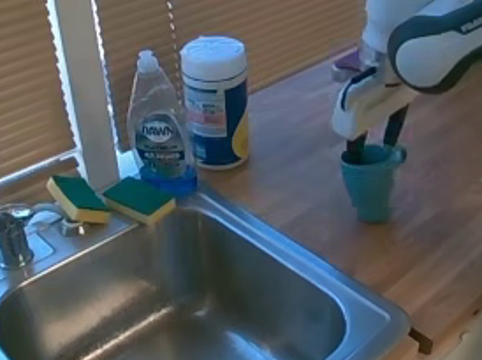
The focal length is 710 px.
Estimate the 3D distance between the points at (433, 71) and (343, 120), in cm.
18.8
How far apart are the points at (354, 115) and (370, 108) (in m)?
0.04
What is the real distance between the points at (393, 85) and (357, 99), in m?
0.07
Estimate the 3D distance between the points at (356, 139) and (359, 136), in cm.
1.3
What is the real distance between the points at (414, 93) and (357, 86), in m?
0.15
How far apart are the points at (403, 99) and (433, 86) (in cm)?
22.0
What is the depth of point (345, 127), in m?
0.98
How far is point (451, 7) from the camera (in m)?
0.85
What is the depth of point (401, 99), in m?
1.05
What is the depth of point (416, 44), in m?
0.82
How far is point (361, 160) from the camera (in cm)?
106.6
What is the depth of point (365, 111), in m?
0.99
